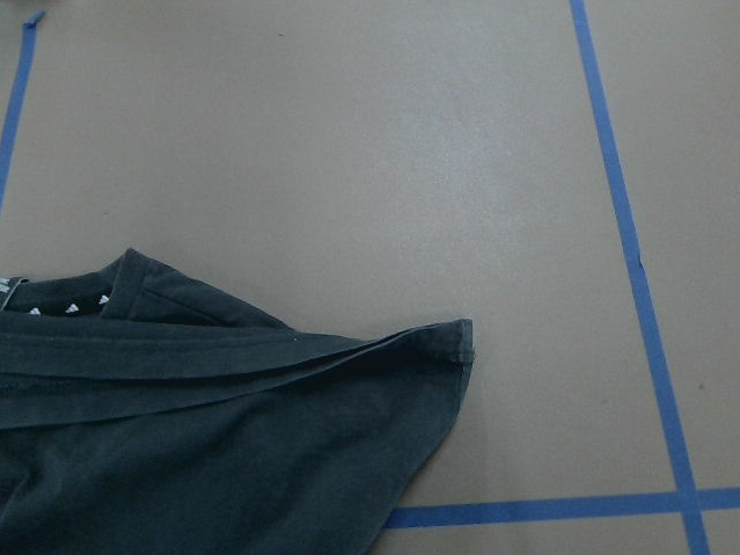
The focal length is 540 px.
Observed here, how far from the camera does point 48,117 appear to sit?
36.8cm

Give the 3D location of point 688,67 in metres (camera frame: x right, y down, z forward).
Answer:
(0.218, -0.144, 0.365)

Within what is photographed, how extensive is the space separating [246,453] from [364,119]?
221mm

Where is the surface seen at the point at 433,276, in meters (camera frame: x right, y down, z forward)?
(0.038, -0.001, 0.320)

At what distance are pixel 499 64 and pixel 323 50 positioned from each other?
0.406 feet

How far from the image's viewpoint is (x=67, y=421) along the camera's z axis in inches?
11.65

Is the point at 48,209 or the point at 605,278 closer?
the point at 605,278

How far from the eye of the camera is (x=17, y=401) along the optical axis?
0.987 ft

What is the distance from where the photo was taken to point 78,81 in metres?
0.377

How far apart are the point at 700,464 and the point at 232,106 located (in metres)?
0.354

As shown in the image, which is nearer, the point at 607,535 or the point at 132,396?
the point at 607,535

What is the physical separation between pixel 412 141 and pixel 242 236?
12.6 cm

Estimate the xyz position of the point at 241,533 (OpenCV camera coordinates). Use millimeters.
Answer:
(-65, 130, 271)

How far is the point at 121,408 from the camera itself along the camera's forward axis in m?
0.297

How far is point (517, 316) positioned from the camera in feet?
1.017

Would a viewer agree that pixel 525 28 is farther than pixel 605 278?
Yes

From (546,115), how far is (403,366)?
0.638ft

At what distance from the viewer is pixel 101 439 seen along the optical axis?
291 mm

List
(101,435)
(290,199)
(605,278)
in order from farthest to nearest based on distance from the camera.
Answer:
(290,199), (605,278), (101,435)

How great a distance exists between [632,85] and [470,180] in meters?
0.134

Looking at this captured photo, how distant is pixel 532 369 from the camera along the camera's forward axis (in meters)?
0.300

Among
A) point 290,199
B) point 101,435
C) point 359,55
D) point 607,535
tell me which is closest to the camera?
point 607,535

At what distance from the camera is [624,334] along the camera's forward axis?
11.98 inches
